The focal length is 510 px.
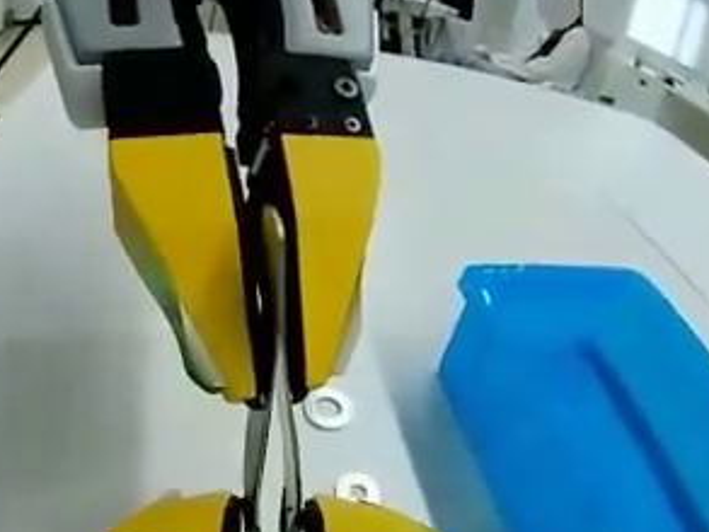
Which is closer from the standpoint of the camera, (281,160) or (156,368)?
(281,160)

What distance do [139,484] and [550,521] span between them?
0.454 feet

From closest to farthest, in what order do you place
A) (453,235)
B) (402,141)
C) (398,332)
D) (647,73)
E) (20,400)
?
1. (20,400)
2. (398,332)
3. (453,235)
4. (402,141)
5. (647,73)

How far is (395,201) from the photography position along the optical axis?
1.164ft

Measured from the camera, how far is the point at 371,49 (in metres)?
0.11

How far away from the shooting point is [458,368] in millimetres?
207

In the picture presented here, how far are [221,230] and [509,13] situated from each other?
5.10 meters

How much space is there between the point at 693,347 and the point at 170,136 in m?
0.24

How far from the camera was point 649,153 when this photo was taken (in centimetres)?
72.8

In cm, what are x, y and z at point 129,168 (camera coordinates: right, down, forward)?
(-3.7, -1.7, 7.9)

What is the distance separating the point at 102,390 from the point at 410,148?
34.6cm

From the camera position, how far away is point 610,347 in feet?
0.82

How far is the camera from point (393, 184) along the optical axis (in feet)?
1.24

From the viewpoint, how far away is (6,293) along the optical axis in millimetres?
196

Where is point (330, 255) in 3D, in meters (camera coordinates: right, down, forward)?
(-0.004, -0.002, 0.089)

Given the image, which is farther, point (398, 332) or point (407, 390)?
point (398, 332)

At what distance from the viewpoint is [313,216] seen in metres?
0.09

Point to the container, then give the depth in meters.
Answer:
(625,450), 0.207 meters
